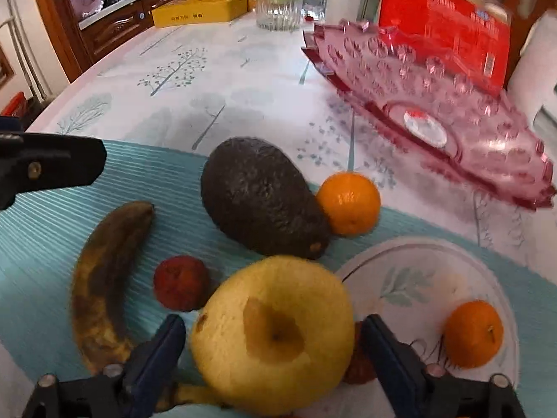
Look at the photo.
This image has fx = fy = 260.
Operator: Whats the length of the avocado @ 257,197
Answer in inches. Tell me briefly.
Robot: Around 3 in, longest side.
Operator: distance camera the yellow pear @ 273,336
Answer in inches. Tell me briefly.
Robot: 4 in from the camera.
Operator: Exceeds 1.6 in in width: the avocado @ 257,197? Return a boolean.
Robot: true
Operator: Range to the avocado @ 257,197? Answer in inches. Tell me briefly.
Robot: Estimated at 5 in.
